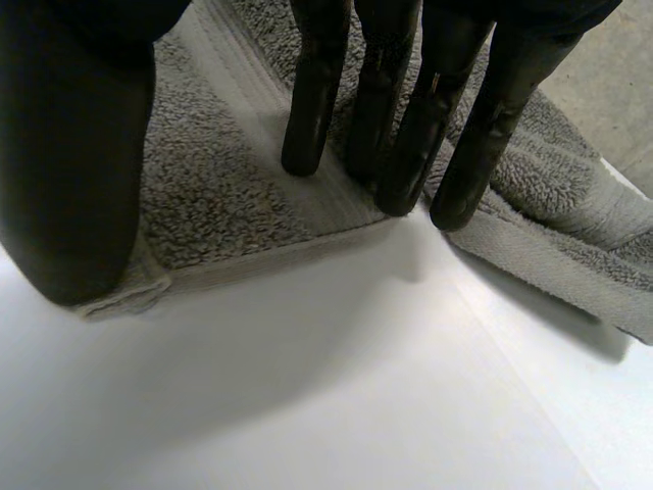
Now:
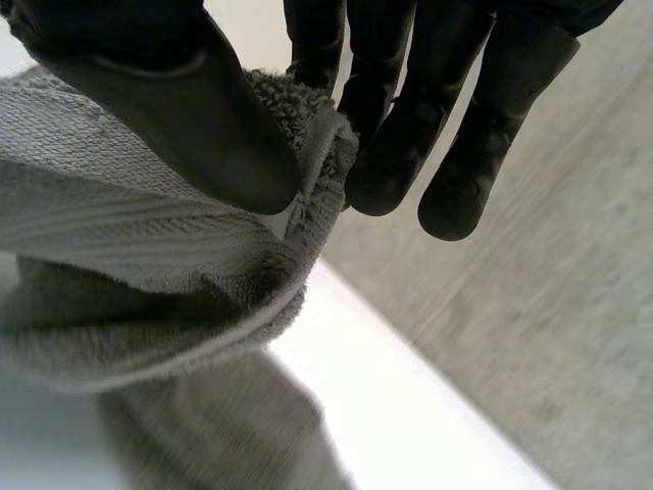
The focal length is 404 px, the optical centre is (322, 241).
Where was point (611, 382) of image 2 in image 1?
out of view
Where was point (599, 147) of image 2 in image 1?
out of view
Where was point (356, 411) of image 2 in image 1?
hidden
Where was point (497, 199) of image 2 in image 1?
out of view
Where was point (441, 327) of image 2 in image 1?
out of view
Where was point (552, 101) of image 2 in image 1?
out of view
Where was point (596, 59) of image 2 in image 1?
out of view
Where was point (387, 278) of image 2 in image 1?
[601, 89]
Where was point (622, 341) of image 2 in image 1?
out of view
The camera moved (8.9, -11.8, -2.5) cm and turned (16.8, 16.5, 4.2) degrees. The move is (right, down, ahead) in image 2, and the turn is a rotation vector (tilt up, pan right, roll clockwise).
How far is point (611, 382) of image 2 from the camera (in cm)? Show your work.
In image 1: out of view, so can't triangulate
Depth ≈ 52.8 cm
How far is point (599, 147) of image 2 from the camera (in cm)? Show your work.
In image 1: out of view, so can't triangulate
Depth ≈ 56.4 cm
